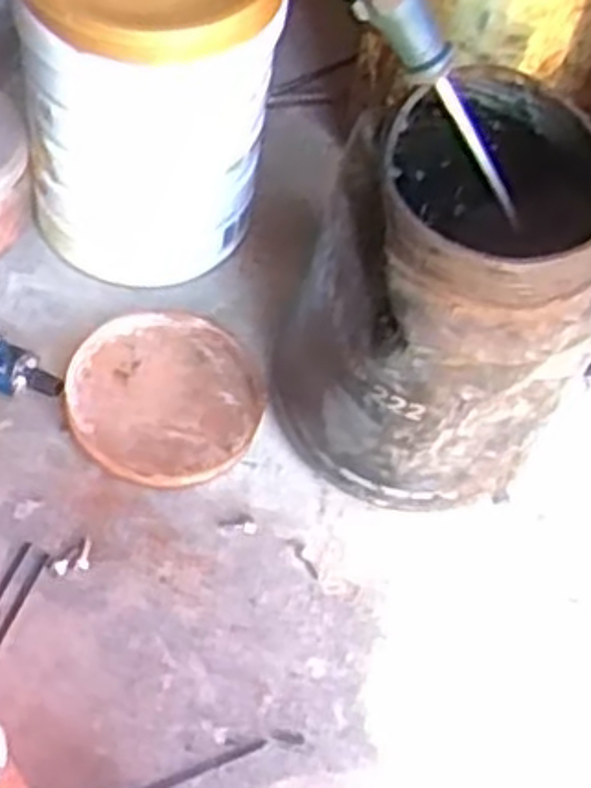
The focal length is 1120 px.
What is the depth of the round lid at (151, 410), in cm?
58.3
